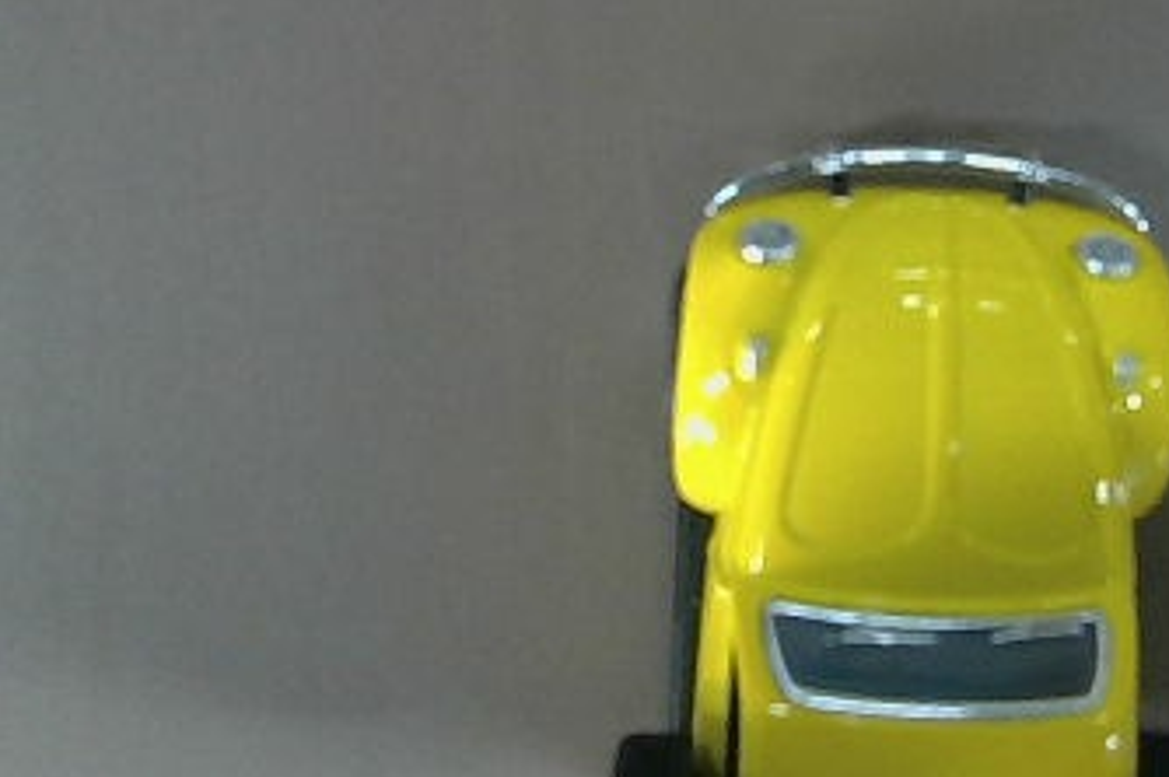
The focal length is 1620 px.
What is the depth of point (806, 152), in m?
0.165
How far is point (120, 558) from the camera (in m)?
0.169
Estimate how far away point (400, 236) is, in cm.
16.6
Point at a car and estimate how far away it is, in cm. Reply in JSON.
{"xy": [929, 400], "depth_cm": 13.8}
